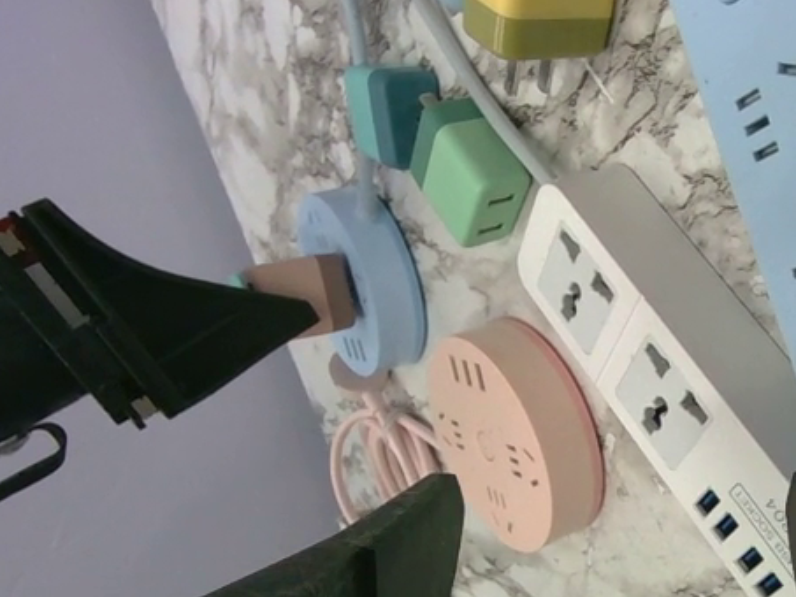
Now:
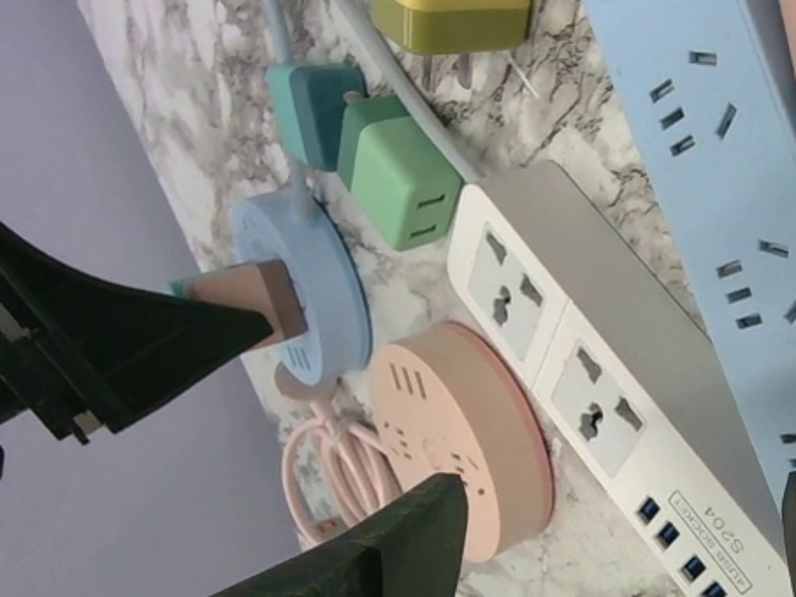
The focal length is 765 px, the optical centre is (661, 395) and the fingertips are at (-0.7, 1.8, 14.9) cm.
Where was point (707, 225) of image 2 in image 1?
[787, 228]
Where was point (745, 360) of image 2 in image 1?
out of view
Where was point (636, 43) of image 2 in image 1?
[725, 53]
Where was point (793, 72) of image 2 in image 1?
out of view
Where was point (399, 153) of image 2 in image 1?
[473, 153]
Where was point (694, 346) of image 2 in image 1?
[760, 345]
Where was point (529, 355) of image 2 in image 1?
[596, 350]
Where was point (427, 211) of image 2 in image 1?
[496, 209]
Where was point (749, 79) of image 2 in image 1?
out of view
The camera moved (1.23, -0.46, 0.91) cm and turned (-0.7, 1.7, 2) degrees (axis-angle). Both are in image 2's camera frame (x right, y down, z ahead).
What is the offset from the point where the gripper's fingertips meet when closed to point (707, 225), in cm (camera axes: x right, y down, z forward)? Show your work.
Match in image 1: (787, 228)
Lens distortion: small
With the camera's turn undone = (787, 228) rotated by (0.7, -1.7, -2) degrees = (758, 215)
Shift in x = 758 - 707 = 51 px
Pixels from centre = 758 - 661 = 97 px
Depth = (focal length * move right - pixels from centre * move ahead) / shift = (765 * 1.23 - 97 * 0.91) / 51 = (940.95 - 88.27) / 51 = 852.68 / 51 = 16.7 cm
Right of the camera = (x - centre x) * depth / focal length = (707 - 661) * 16.7 / 765 = 1.0 cm
Down from the camera = (y - centre y) * depth / focal length = (225 - 395) * 16.7 / 765 = -3.7 cm
Offset = (right, down, depth) - fingertips = (1.0, -3.7, 16.7) - (-0.7, 1.8, 14.9) = (1.7, -5.5, 1.8) cm
If I closed now, would that point be between the fingertips? no
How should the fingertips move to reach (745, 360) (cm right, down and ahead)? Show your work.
Match in image 1: out of view, so can't triangulate
Estimated depth ≈ 18.0 cm
Right of the camera = (x - centre x) * depth / focal length = (745 - 661) * 18.0 / 765 = 2.0 cm
Down from the camera = (y - centre y) * depth / focal length = (360 - 395) * 18.0 / 765 = -0.8 cm
Offset = (right, down, depth) - fingertips = (2.0, -0.8, 18.0) - (-0.7, 1.8, 14.9) = (2.7, -2.6, 3.1) cm
If I closed now, would that point be between the fingertips? no
